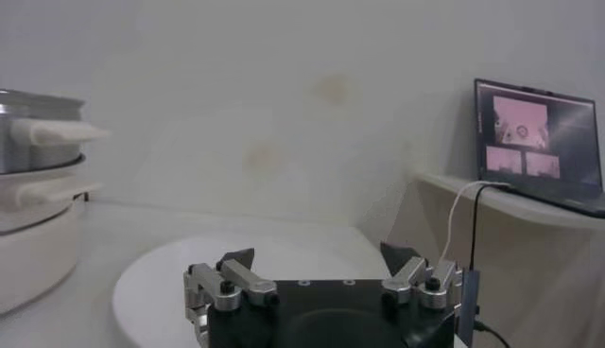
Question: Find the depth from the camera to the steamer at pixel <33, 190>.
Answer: About 295 millimeters

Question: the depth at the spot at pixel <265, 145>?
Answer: About 750 millimeters

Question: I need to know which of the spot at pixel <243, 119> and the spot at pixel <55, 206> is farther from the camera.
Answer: The spot at pixel <243, 119>

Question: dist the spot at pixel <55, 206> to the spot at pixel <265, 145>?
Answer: About 455 millimeters

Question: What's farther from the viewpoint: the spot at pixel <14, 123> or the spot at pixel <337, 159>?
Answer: The spot at pixel <337, 159>

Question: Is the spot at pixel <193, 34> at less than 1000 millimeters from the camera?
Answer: Yep

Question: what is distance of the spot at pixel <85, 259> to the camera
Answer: About 444 millimeters

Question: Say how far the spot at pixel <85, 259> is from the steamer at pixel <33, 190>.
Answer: About 190 millimeters

